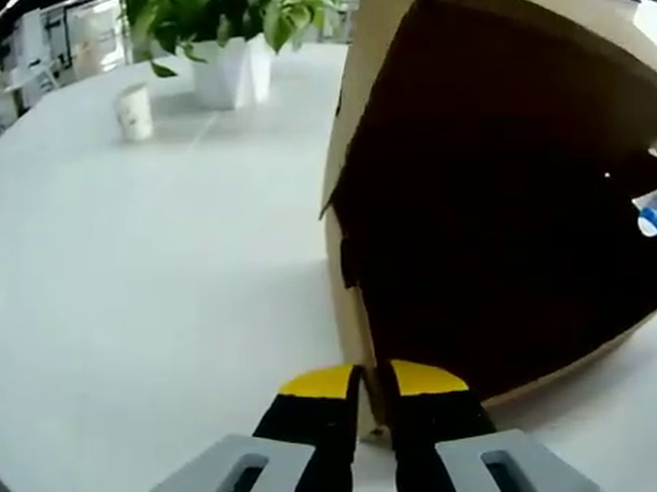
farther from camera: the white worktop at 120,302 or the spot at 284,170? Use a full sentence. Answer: Checking the white worktop at 120,302 against the spot at 284,170, the farther from the camera turns out to be the spot at 284,170.
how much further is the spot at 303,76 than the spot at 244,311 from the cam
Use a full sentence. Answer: Compared with the spot at 244,311, the spot at 303,76 is farther from the lens by 363mm.
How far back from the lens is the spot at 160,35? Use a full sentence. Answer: Relative to the camera, the spot at 160,35 sits at a depth of 332mm.
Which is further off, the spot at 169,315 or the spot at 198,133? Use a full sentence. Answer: As for the spot at 169,315 and the spot at 198,133, the farther away is the spot at 198,133.
